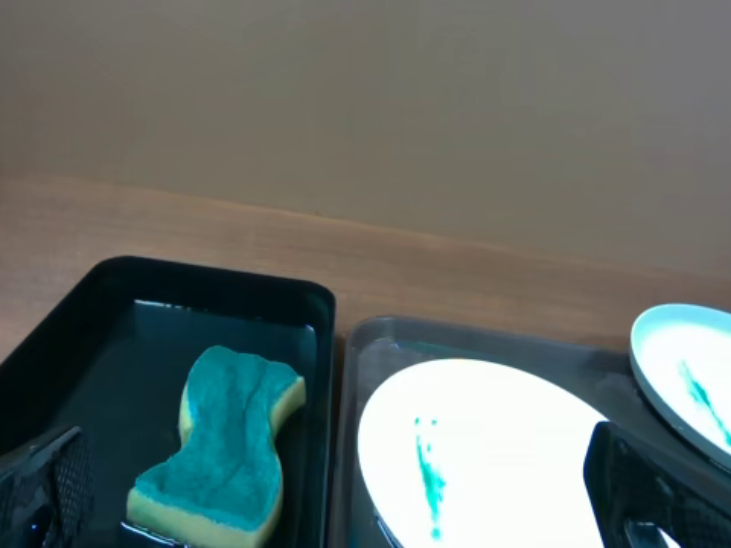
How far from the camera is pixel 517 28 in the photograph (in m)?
0.51

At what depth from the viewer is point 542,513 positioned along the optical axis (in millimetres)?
290

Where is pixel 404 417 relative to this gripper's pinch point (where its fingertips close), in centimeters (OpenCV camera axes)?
(3.1, 6.1, 23.3)

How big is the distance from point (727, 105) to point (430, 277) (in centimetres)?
37.2

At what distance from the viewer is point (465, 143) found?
0.57m

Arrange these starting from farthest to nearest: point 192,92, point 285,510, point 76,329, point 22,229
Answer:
point 192,92 → point 22,229 → point 76,329 → point 285,510

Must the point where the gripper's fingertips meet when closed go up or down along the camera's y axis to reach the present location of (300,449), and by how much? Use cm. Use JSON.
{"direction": "down", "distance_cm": 7.3}

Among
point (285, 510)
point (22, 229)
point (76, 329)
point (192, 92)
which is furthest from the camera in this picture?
point (192, 92)

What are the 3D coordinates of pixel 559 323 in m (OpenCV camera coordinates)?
(0.189, 0.049, 0.493)

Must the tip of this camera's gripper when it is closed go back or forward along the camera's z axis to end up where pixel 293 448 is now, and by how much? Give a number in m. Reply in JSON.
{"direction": "forward", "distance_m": 0.203}

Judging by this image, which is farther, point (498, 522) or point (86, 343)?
point (86, 343)

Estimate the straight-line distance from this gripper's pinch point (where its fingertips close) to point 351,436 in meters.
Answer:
0.23

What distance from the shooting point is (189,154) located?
0.58 metres

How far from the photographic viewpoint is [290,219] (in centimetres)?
59.6

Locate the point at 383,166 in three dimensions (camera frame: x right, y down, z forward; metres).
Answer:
(0.020, -0.127, 0.586)

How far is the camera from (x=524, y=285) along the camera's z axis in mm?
552

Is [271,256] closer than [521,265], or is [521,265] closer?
[271,256]

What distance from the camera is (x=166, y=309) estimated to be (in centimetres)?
39.2

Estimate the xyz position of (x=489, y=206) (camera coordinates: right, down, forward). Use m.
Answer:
(0.150, -0.082, 0.610)

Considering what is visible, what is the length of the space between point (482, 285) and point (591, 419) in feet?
0.70

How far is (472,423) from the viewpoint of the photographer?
13.54 inches

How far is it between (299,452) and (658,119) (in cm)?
52.6

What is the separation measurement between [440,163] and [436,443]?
0.36m

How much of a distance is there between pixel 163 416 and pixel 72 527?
0.755ft

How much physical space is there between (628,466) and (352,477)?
0.23 meters

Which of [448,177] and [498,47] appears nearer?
[498,47]

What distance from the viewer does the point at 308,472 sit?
0.28 m
